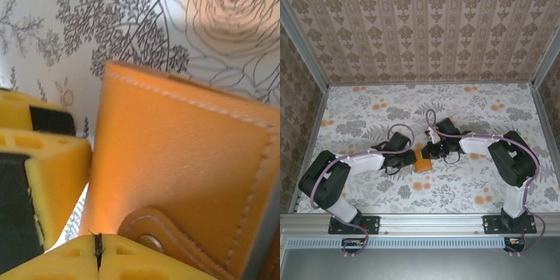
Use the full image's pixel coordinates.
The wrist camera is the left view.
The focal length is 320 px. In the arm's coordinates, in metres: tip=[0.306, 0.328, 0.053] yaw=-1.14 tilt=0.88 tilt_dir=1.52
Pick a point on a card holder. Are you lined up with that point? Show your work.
Card holder: pixel (190, 153)
Going straight down, the gripper lands at: (122, 240)
Gap right in the picture ≈ 0.025 m
Gap up in the picture ≈ 0.030 m
Picture right, in the arm's axes = (cos(yaw), sin(yaw)) = (cos(-1.14), sin(-1.14)) = (0.418, -0.909)
Picture up, in the arm's axes = (-sin(yaw), cos(yaw)) = (0.909, 0.418)
Move = gap right × picture right + gap up × picture up = 0.025 × (0.418, -0.909) + 0.030 × (0.909, 0.418) = (0.038, -0.010) m
Goal = tip + move = (0.306, 0.328) + (0.038, -0.010) = (0.344, 0.318) m
Distance to move = √(0.038² + (-0.010)²) = 0.039 m
Lined up (within 0.02 m)? 0.039 ≥ 0.02, so no
